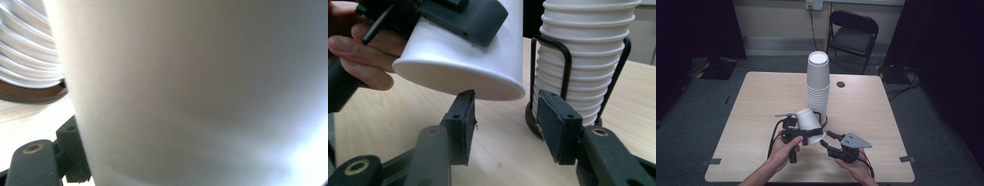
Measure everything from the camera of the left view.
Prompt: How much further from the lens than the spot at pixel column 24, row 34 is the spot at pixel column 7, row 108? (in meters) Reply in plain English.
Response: Roughly 0.034 m farther from the camera.

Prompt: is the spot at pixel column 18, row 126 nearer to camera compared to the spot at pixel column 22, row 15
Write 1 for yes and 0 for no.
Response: 0

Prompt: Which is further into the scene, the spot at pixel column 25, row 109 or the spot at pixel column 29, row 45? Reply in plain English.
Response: Probably the spot at pixel column 25, row 109.

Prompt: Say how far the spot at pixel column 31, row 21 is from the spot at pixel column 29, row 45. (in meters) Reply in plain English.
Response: Best guess: 0.019 m.

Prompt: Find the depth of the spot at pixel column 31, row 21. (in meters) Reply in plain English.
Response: It's 0.107 m away.

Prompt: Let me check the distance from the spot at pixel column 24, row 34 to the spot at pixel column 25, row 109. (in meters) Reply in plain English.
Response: Best guess: 0.079 m.

